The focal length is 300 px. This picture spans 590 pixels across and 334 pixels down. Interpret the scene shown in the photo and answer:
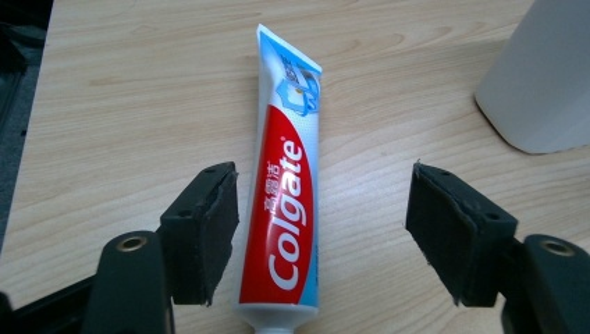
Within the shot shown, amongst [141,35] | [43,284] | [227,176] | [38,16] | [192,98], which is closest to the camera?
[227,176]

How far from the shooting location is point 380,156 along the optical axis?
0.653 ft

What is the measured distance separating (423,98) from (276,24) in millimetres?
143

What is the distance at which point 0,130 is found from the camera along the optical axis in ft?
3.005

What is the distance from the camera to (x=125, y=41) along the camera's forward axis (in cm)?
24.9

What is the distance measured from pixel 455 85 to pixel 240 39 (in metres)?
0.180

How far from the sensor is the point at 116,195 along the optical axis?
0.177 m

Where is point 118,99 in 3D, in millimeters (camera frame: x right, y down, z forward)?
(-126, -49, 215)

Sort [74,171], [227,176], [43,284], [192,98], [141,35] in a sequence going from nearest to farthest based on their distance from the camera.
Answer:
[227,176]
[43,284]
[74,171]
[192,98]
[141,35]

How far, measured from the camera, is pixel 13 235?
0.530 feet

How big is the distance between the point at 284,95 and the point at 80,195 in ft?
0.437

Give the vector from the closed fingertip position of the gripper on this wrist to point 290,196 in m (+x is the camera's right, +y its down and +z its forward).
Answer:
(-0.012, 0.006, 0.026)

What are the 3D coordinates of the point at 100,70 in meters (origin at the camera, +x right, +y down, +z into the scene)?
(-0.149, -0.075, 0.230)

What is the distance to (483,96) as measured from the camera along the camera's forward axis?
21.7 cm

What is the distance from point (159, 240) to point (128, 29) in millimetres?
257

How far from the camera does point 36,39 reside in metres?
1.108

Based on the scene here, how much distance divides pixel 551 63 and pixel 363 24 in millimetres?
153

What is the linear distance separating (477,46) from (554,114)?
0.388ft

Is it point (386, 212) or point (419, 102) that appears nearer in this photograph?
point (386, 212)

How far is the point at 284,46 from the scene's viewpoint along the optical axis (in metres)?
0.212

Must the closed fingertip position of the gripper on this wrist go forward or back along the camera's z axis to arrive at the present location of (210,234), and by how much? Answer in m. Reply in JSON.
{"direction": "back", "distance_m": 0.037}

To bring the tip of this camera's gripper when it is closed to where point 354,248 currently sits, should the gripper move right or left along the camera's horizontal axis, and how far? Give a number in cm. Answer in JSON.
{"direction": "right", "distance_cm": 2.3}

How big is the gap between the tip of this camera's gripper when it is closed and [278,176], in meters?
0.035

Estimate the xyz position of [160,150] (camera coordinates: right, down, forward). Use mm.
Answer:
(-87, -11, 194)

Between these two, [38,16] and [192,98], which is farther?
[38,16]

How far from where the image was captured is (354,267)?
16.1 cm

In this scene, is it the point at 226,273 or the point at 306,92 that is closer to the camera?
the point at 226,273
